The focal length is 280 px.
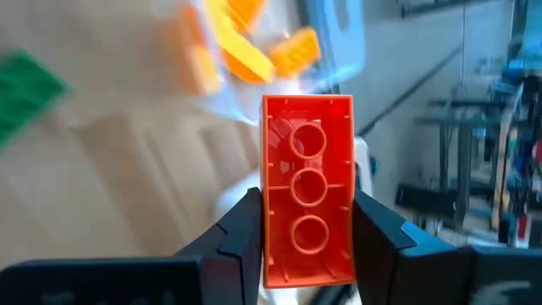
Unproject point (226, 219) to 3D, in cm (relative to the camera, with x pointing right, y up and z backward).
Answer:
(-1.4, -1.8, -7.7)

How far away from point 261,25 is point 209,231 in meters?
0.281

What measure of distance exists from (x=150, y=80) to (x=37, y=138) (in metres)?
0.087

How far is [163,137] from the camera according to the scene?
239 mm

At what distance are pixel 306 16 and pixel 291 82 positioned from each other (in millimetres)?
87

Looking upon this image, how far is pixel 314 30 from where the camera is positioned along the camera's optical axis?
0.363 metres

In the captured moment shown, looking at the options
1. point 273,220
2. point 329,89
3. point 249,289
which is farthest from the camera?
point 329,89

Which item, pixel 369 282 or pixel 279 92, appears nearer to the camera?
pixel 369 282

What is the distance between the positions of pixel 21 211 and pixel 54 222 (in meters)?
0.020

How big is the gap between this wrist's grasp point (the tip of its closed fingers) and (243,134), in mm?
205

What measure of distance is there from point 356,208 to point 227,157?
22.1 centimetres

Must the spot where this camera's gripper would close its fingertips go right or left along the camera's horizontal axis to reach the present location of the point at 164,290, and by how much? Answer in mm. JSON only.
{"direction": "left", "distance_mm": 25}

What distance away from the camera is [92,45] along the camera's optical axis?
7.58 inches

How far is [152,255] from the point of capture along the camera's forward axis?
0.245m

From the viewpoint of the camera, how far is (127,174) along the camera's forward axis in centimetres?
22.1

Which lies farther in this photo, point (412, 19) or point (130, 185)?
point (412, 19)

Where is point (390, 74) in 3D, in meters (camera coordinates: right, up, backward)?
(0.977, 0.671, -2.304)

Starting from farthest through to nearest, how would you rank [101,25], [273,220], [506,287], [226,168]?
[226,168] → [101,25] → [273,220] → [506,287]

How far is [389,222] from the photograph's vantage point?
0.246ft

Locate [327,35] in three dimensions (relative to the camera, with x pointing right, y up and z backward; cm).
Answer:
(7.3, 16.6, -38.2)

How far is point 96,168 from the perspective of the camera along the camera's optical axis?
0.670 feet

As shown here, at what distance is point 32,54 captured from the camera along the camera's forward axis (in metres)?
0.171

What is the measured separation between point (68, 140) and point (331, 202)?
7.57 inches

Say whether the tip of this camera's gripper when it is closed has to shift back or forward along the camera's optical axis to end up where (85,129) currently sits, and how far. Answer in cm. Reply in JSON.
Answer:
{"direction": "forward", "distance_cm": 8.7}

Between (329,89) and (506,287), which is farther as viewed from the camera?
(329,89)

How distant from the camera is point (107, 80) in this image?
202 mm

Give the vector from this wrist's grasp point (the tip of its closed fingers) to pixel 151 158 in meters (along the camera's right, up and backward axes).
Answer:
(-0.117, 0.014, -0.125)
